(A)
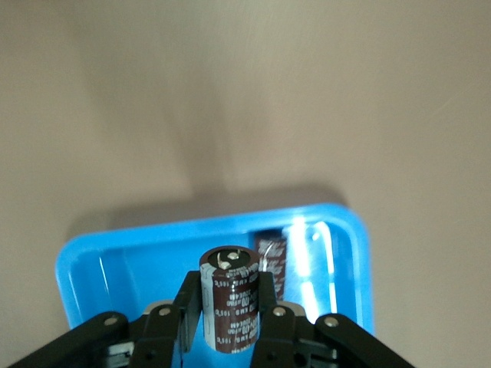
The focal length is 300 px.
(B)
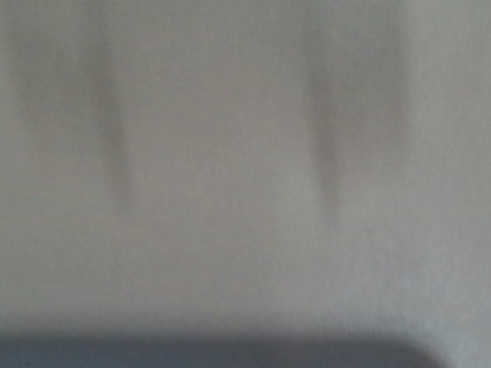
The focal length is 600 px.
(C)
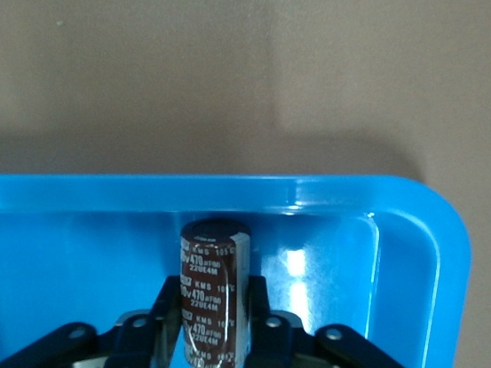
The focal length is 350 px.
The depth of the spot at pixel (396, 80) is 14.4 cm.
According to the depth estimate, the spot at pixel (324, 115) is 14.8 cm from the camera.
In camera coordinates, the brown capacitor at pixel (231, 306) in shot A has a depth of 14.1 cm.
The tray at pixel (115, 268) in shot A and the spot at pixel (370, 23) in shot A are 30.4 cm apart.
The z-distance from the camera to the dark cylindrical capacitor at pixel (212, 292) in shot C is 13.7 cm.
